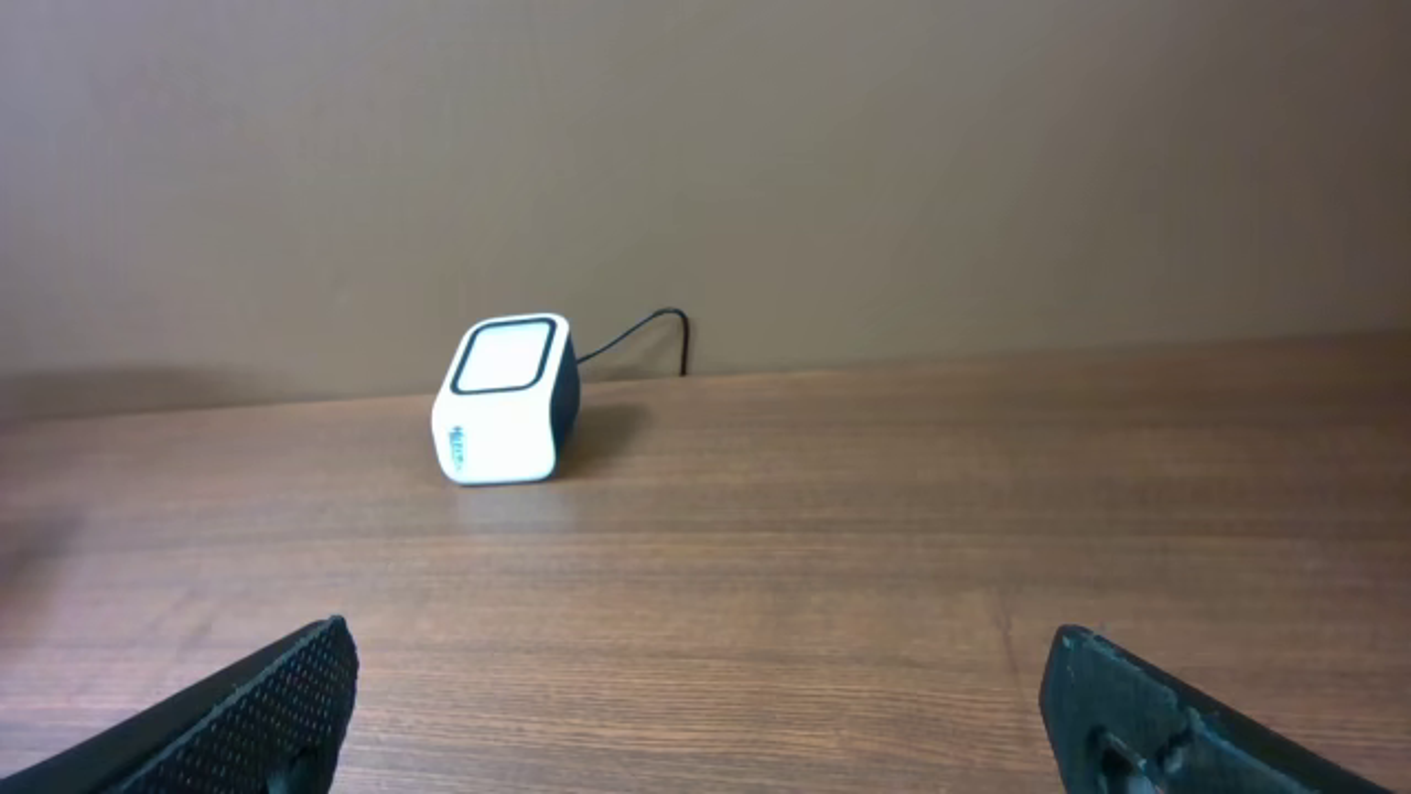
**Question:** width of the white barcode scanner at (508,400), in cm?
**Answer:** Somewhere near 10.2 cm.

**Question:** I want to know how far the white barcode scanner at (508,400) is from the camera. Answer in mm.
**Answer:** Estimated at 500 mm.

